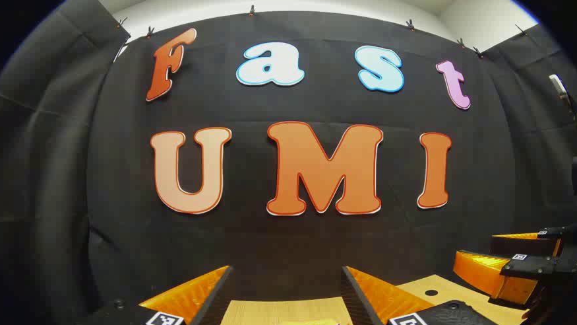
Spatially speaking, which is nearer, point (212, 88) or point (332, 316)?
point (332, 316)

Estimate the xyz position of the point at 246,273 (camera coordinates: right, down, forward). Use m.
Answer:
(-0.146, 0.432, 0.623)

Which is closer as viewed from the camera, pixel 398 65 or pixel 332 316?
pixel 332 316

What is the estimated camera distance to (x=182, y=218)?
63.0cm

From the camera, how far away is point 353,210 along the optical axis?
0.637 m

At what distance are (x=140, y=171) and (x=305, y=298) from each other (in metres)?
0.812

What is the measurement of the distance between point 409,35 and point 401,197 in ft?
2.734

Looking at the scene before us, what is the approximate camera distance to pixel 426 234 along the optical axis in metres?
0.615

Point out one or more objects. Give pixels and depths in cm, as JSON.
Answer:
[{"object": "wooden tabletop", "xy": [262, 314], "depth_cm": 53.7}, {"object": "black cloth wall", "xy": [295, 247], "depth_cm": 63.9}]

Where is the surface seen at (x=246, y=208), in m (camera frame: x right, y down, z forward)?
(-0.132, 0.164, 0.643)

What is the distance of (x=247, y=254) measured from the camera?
629mm

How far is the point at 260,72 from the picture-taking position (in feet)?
2.228

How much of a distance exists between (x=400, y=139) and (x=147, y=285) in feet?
3.738

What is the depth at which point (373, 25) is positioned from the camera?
27.25 inches

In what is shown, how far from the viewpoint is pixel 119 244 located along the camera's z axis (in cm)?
54.9

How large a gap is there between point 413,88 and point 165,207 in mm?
1044

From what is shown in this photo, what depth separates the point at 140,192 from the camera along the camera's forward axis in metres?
0.628

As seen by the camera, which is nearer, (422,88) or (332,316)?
(332,316)
